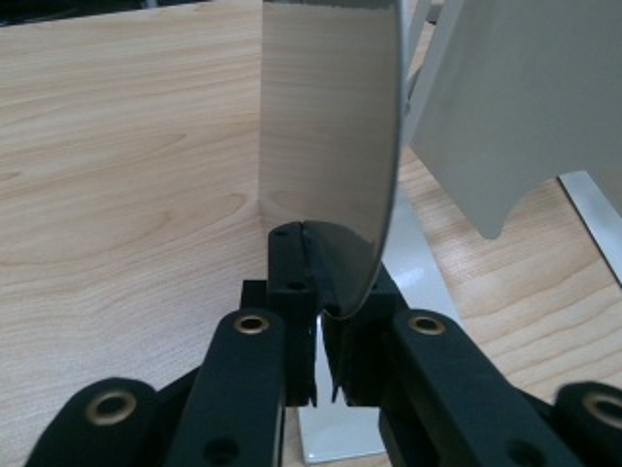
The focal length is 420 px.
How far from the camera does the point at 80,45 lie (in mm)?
304

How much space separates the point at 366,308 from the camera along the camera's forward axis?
0.08 metres

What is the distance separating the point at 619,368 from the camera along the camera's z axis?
204mm

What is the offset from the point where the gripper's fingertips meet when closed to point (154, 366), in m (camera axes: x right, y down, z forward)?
(-0.066, 0.050, 0.060)

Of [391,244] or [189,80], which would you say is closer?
[391,244]

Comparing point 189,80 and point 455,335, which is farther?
point 189,80

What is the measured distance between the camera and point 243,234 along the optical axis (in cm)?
22.1

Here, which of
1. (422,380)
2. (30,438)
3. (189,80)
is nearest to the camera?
(422,380)

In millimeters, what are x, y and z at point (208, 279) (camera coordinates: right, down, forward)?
(-50, 22, 202)

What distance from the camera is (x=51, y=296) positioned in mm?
184

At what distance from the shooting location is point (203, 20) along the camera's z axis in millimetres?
350

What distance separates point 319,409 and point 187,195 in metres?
0.13

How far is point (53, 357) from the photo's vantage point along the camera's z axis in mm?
169

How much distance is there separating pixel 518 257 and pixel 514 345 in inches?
2.11

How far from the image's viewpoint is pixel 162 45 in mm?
318

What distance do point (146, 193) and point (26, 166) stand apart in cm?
7.4

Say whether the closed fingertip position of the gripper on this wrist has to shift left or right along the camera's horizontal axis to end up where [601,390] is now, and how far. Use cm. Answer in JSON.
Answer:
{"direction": "right", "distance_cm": 4.0}

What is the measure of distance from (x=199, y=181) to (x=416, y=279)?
131 millimetres

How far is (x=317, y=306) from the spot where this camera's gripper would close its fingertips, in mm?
29

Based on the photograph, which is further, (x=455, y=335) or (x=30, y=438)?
(x=30, y=438)

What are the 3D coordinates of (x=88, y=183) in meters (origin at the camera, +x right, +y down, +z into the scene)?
(-0.126, -0.028, 0.226)

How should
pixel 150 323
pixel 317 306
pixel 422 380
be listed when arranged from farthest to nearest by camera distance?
pixel 150 323 > pixel 317 306 > pixel 422 380

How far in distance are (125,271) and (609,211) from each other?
27.8 cm

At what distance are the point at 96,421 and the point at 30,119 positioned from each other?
0.27 m

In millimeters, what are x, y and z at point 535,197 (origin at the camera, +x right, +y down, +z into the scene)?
(135, -22, 268)

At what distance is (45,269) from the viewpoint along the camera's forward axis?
19.1 centimetres

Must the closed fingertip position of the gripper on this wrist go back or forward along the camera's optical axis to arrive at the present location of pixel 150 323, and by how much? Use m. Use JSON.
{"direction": "forward", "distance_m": 0.071}
